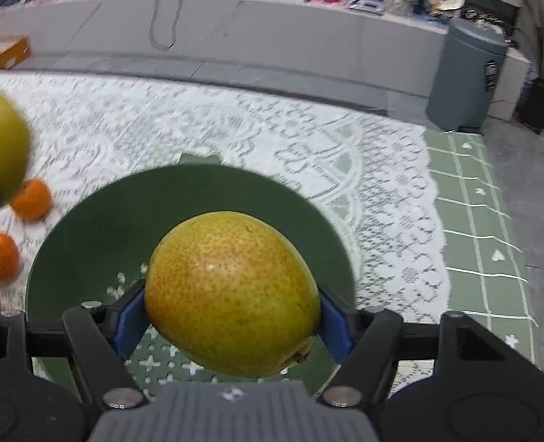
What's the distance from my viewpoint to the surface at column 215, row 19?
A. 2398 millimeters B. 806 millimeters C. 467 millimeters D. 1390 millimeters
D

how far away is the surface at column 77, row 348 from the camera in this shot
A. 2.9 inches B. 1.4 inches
A

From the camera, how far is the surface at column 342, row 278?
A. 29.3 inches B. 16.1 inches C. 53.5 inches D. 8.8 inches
D

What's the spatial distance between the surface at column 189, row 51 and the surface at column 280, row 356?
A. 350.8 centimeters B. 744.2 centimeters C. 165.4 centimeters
C

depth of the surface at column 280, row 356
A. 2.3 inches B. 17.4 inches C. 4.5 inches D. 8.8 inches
C

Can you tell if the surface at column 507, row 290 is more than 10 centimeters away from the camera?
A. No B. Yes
B

